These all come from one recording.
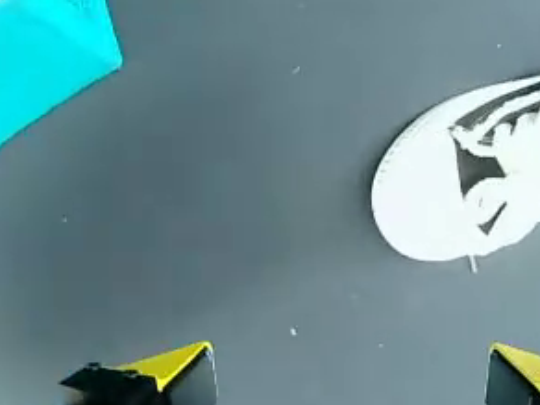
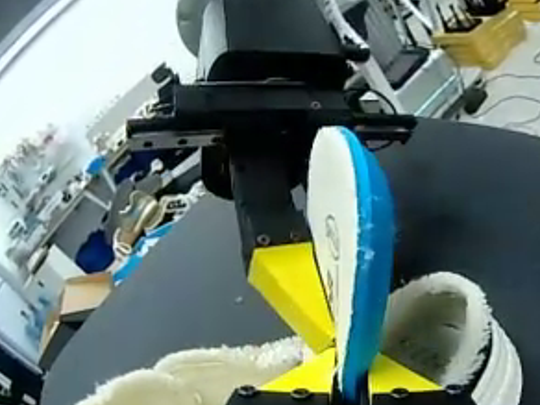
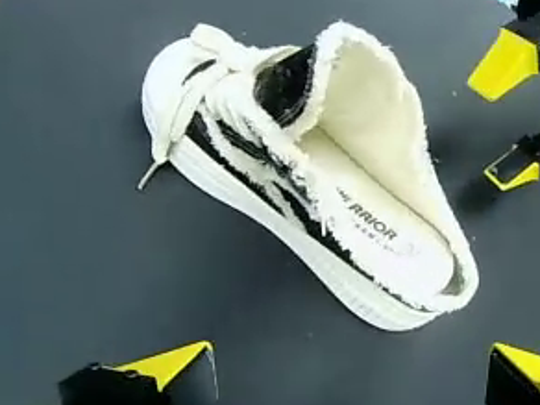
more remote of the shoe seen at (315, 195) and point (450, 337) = Point (450, 337)
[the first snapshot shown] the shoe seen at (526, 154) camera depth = 183 mm
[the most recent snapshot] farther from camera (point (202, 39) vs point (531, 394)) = Point (202, 39)
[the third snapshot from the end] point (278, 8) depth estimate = 252 mm
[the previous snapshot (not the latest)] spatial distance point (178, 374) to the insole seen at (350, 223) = 79 mm
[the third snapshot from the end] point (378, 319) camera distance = 275 mm
